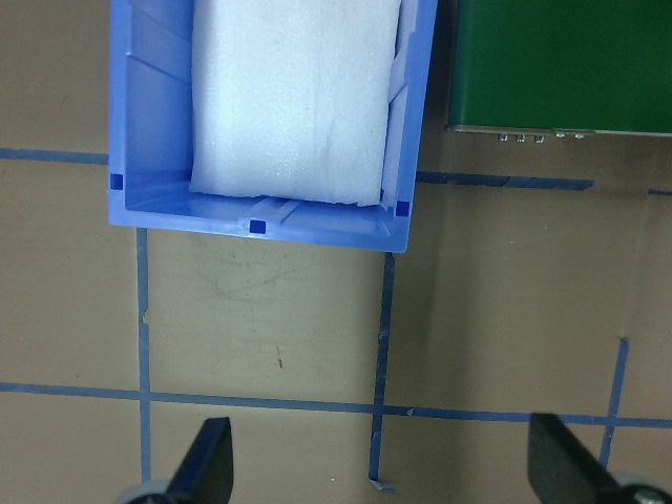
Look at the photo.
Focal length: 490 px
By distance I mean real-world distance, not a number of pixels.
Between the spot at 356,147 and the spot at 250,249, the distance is 5.6 in.
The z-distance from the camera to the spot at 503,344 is 19.0 in.
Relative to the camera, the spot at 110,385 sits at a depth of 19.4 in.
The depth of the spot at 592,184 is 17.8 in.
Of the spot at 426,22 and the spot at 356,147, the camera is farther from the spot at 356,147.
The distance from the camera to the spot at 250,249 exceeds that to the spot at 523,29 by 4.2 in.
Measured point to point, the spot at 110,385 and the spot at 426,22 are 17.4 in apart.
